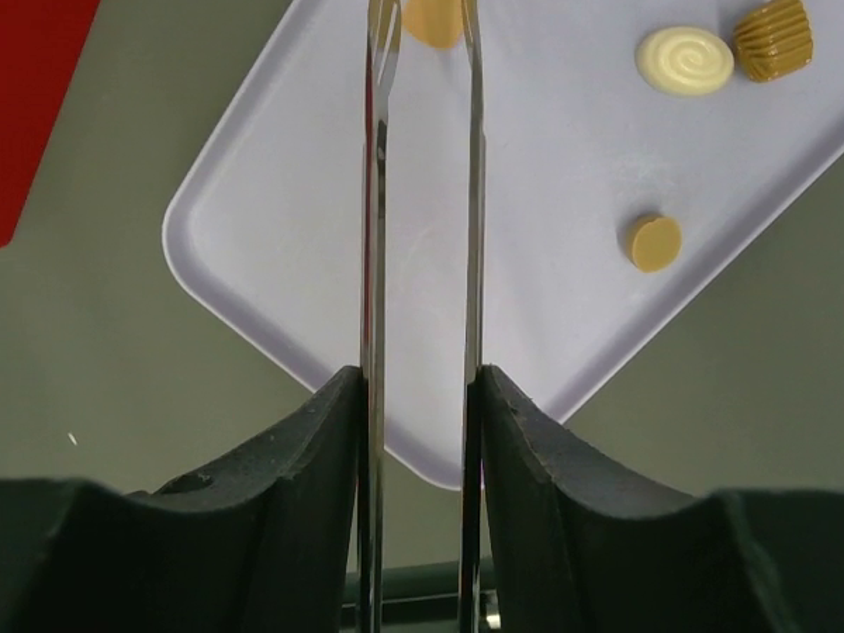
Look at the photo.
Suppose the planner flips the frame vertically. Which side, right or left, holds the red box located at (42, 0)? Answer in JSON.
Answer: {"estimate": "left"}
If the hand sits mid-frame, which side of it, right or left, has more room to spare because of the red box located at (42, 0)? Answer in JSON.
Answer: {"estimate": "right"}
